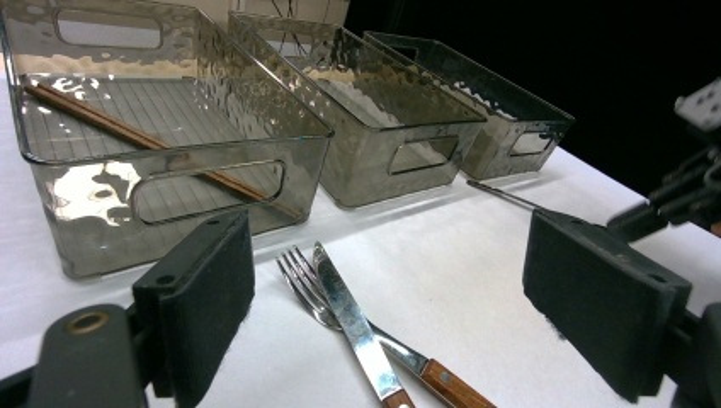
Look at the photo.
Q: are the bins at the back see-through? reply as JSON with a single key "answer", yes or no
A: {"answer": "yes"}
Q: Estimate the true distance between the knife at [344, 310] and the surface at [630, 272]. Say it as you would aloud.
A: seventeen centimetres
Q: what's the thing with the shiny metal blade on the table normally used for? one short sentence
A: It's used for cutting food.
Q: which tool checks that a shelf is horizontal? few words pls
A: a spirit level
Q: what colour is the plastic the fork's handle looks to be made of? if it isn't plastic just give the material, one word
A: Wood
